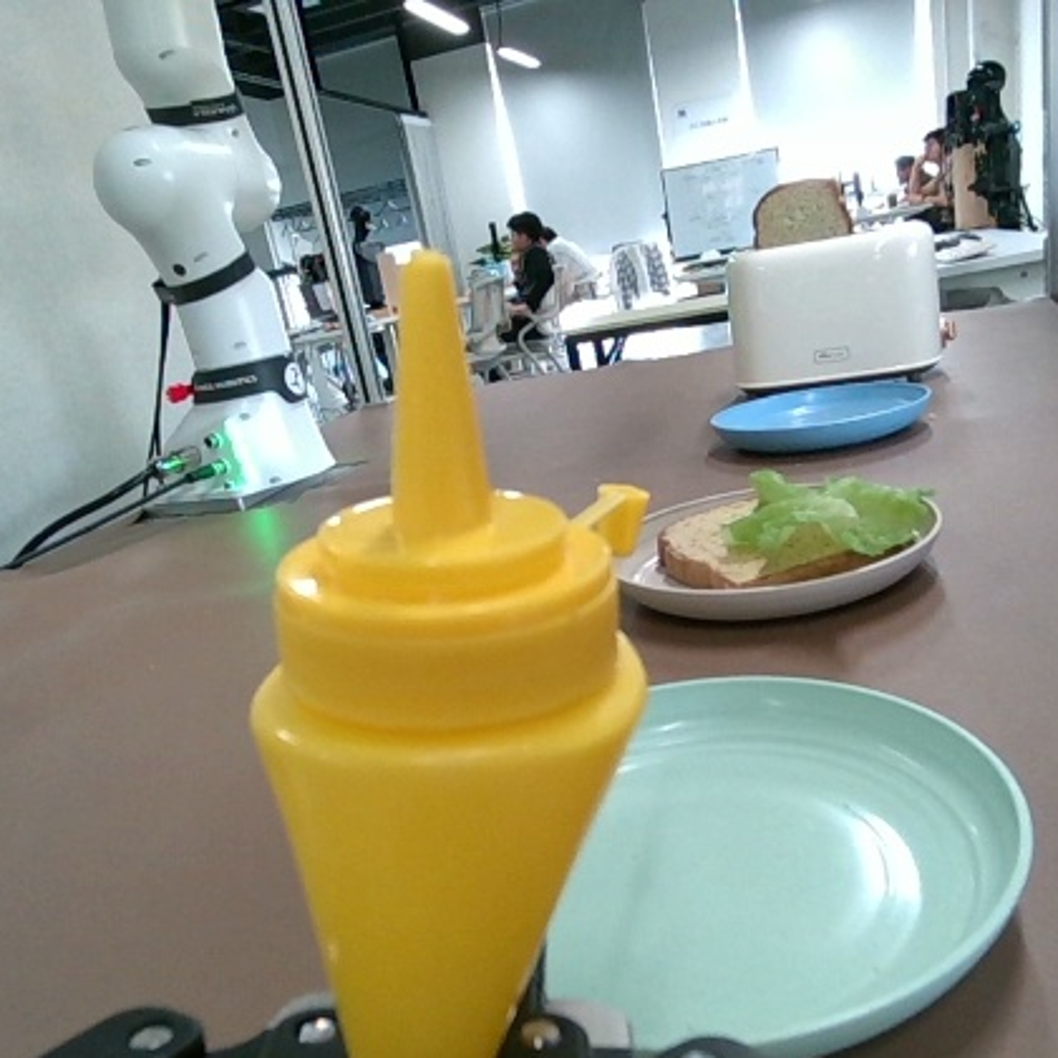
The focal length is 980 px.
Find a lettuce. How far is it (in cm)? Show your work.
Pixel: (794, 527)
Endpoints: (739, 521), (930, 521)
Size in pixels = 930 - 739 = 191 px
True size ≈ 10.5 cm
Distance from the camera = focal length · true size / size in pixels = 980 · 10.5 / 191 = 53.9 cm
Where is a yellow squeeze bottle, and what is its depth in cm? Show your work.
Pixel: (449, 711)
Endpoints: (264, 681), (601, 795)
Size in pixels = √((601 - 264)² + (795 - 681)²) = 356 px
True size ≈ 3.6 cm
Distance from the camera = focal length · true size / size in pixels = 980 · 3.6 / 356 = 9.9 cm
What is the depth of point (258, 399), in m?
1.10
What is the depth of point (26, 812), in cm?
46.4
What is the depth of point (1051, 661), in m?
0.42
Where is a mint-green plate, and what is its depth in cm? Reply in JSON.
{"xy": [807, 855], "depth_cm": 31.6}
